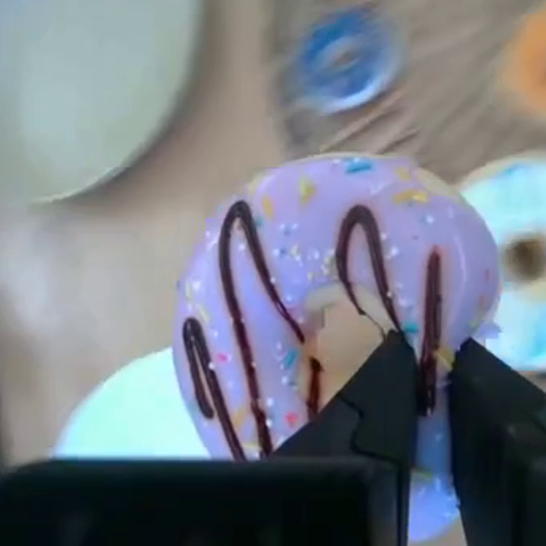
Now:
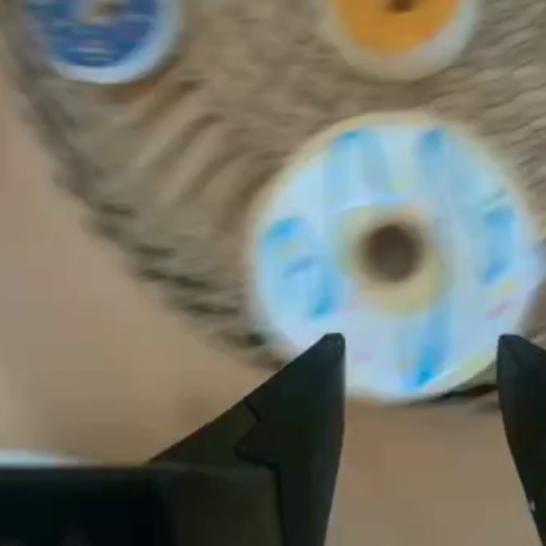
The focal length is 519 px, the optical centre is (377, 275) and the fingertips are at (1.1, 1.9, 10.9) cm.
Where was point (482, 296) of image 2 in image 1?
out of view
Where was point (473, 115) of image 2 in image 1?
out of view
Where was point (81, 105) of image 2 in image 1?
[318, 122]
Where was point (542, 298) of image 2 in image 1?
out of view
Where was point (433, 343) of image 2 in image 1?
out of view
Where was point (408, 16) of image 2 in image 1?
out of view
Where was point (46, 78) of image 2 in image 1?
[297, 102]
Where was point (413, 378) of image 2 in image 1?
[529, 350]
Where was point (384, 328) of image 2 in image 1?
[519, 311]
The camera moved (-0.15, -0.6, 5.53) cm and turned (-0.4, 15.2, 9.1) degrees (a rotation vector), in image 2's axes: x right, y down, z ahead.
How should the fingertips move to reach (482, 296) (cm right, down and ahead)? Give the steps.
Match in image 1: out of view, so can't triangulate
Depth by eye ≈ 15.3 cm
Right of the camera = (x − centre x) × depth ÷ focal length = (482 − 377) × 15.3 ÷ 519 = 3.1 cm
Down from the camera = (y − centre y) × depth ÷ focal length = (296 − 275) × 15.3 ÷ 519 = 0.6 cm
Offset = (right, down, depth) − fingertips = (3.1, 0.6, 15.3) − (1.1, 1.9, 10.9) = (2.0, -1.3, 4.4) cm
Between the fingers? no
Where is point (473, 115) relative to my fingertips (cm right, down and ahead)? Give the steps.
Match in image 1: out of view, so can't triangulate
Depth by eye ≈ 16.2 cm
Right of the camera = (x − centre x) × depth ÷ focal length = (473 − 377) × 16.2 ÷ 519 = 3.0 cm
Down from the camera = (y − centre y) × depth ÷ focal length = (115 − 275) × 16.2 ÷ 519 = -5.0 cm
Offset = (right, down, depth) − fingertips = (3.0, -5.0, 16.2) − (1.1, 1.9, 10.9) = (1.9, -6.9, 5.3) cm
Between the fingers? no
